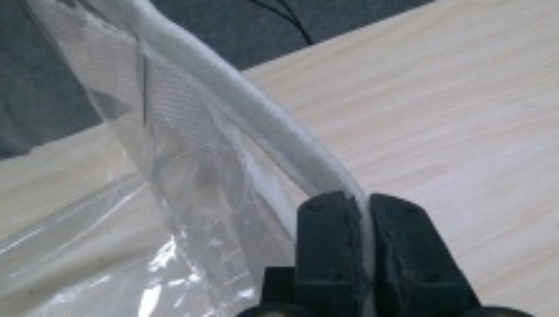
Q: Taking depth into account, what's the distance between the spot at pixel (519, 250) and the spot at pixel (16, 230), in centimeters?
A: Roughly 28.2 cm.
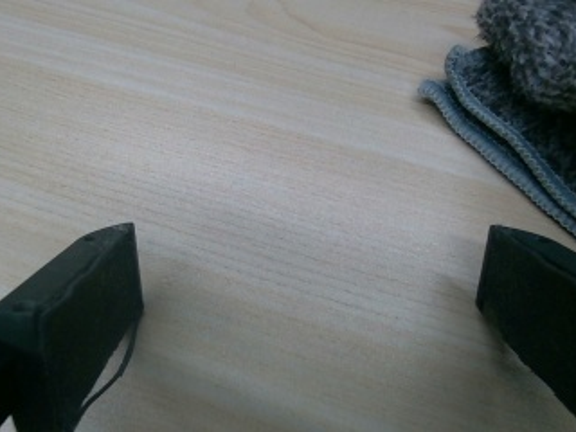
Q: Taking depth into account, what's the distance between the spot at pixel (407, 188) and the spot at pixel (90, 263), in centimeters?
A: Roughly 8.9 cm.
